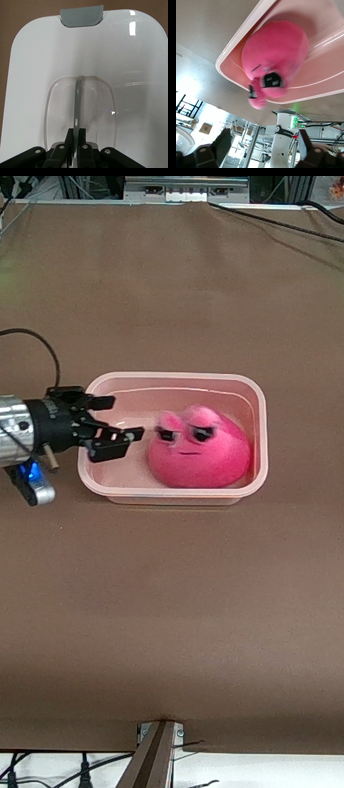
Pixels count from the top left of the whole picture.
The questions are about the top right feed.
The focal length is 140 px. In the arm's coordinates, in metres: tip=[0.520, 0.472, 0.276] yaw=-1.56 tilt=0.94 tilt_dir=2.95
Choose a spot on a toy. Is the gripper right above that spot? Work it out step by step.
Toy: pixel (274, 61)
Spot straight below the gripper: (300, 11)
Offset right in the image ≈ -0.025 m
Offset up in the image ≈ -0.028 m
Image right, in the arm's axes = (cos(yaw), sin(yaw)) = (cos(-1.56), sin(-1.56)) = (0.011, -1.000)
Image up, in the arm's axes = (-sin(yaw), cos(yaw)) = (1.000, 0.011)
Move = offset right · image right + offset up · image up = -0.025 · (0.011, -1.000) + (-0.028) · (1.000, 0.011) = (-0.028, 0.025) m
Goal = tip + move = (0.520, 0.472) + (-0.028, 0.025) = (0.492, 0.497) m
Distance to move = √((-0.028)² + 0.025²) = 0.038 m
Lined up (within 0.02 m)? 0.038 ≥ 0.02, so no
